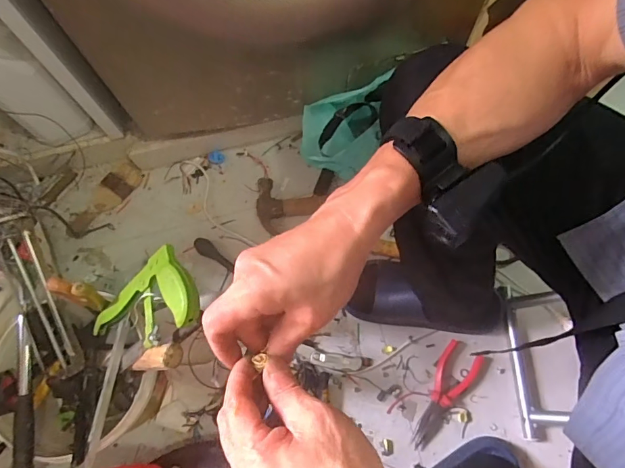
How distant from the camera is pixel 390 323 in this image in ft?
2.430

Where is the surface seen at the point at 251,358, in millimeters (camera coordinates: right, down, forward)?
(-46, 93, 313)

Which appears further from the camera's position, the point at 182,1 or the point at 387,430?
the point at 387,430

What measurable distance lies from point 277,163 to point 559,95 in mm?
606

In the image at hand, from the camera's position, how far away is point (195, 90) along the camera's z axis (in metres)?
0.667

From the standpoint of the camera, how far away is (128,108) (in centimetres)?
70.5

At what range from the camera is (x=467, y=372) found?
0.731m

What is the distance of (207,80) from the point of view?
646 mm

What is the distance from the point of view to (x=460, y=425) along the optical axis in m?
0.702

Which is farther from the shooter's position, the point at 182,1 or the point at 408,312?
the point at 408,312

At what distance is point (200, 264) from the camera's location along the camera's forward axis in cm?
79.9

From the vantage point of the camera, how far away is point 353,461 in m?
0.253

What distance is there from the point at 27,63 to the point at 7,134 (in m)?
0.259

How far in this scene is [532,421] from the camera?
2.235 feet

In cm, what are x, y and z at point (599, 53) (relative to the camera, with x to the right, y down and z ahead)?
(20.1, -12.7, 29.4)

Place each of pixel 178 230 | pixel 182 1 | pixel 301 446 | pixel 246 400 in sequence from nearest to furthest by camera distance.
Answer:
pixel 301 446, pixel 246 400, pixel 182 1, pixel 178 230

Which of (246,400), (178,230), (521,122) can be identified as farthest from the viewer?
(178,230)

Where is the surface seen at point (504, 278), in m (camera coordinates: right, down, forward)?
(0.353, 0.081, 0.768)

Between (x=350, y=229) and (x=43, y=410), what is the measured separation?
2.143 feet

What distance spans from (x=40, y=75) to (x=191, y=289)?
469 mm

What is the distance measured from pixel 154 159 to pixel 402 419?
0.677m

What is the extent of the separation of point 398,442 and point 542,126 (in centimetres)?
56.9

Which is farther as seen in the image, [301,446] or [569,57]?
[569,57]
